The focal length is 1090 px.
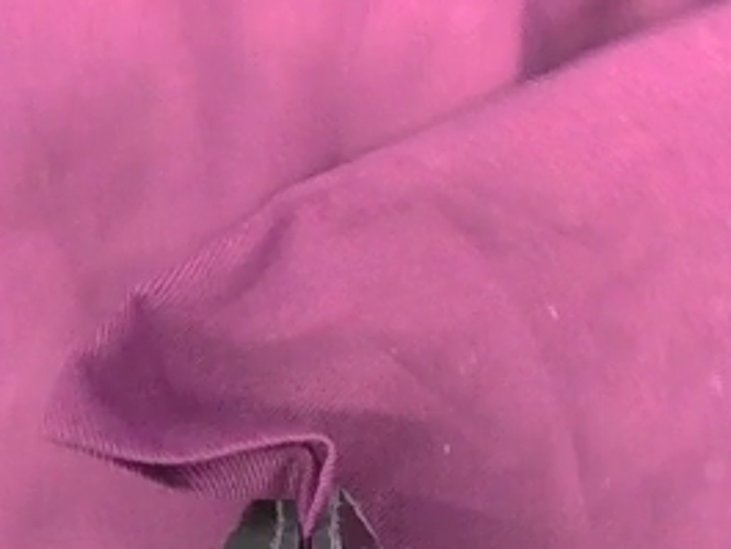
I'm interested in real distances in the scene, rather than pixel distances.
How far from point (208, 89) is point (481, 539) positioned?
76 millimetres

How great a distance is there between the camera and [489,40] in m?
0.160

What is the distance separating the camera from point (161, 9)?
16.1 centimetres

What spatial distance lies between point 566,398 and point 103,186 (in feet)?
0.244

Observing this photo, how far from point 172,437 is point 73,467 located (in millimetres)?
19

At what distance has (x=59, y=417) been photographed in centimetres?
15.1

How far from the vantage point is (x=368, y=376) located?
15.3 centimetres

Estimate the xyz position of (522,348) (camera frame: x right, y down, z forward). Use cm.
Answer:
(2.2, 1.1, 15.7)

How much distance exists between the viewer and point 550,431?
15.7cm

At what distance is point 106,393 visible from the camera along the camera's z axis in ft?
0.498

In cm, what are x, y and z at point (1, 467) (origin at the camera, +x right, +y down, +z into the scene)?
(-5.4, 2.9, 15.7)

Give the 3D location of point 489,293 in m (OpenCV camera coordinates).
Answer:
(0.018, 0.003, 0.156)

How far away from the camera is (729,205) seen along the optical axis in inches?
6.31

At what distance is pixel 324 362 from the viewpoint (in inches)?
6.03

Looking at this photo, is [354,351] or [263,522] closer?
[263,522]

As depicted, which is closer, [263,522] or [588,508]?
[263,522]

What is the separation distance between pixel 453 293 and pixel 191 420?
0.135 ft

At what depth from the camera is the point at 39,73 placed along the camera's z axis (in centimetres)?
16.0

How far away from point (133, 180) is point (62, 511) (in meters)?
0.050

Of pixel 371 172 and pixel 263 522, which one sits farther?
pixel 371 172

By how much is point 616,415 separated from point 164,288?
0.221 ft
